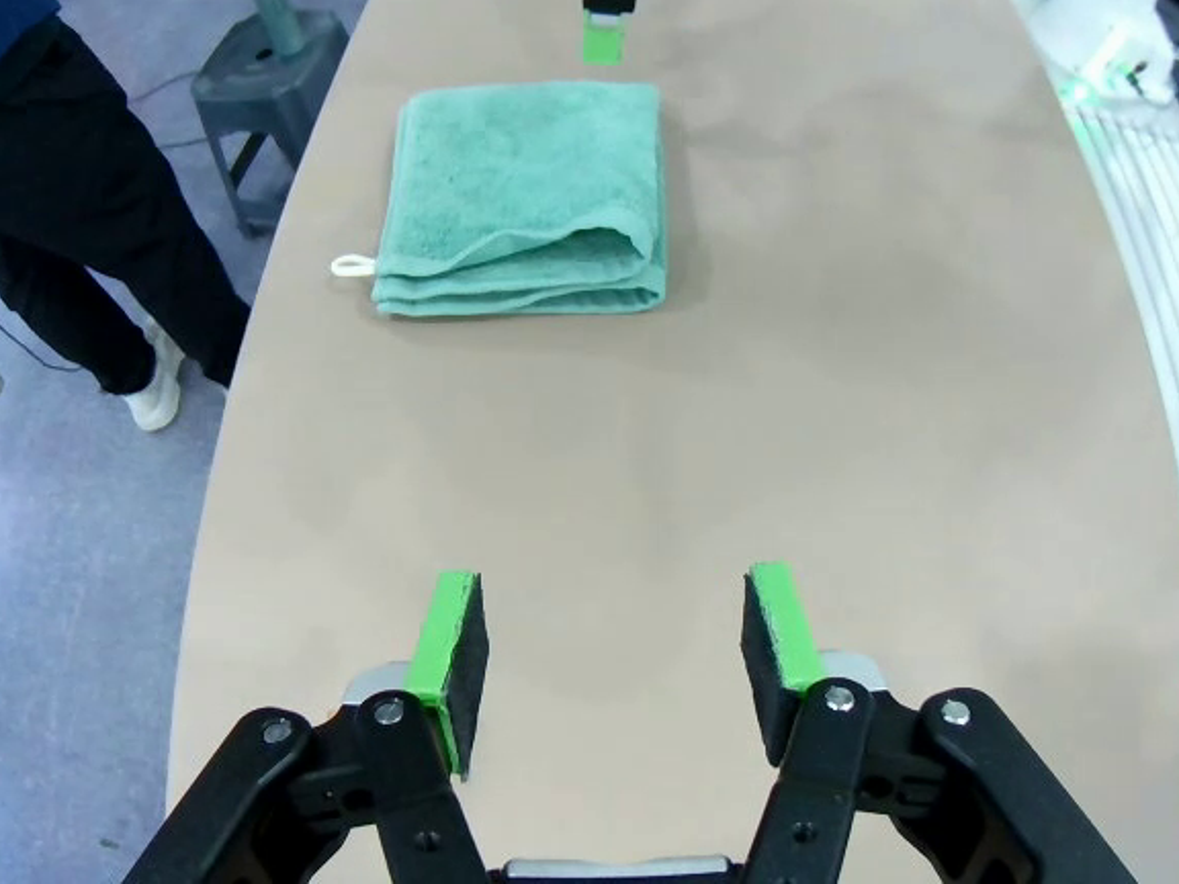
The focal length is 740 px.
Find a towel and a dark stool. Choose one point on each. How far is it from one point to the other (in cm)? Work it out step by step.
Towel: at (525, 193), depth ≈ 44.4 cm
Dark stool: at (269, 74), depth ≈ 115.9 cm
Gap across the image ≈ 74.1 cm
Depth gap = 115.9 - 44.4 = 71.5 cm
Total distance = √(gap across the image² + depth gap²) = √(74.1² + 71.5²) = 103.0 cm
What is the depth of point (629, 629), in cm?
35.7
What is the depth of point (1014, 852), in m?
0.071
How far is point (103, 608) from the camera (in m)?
1.188
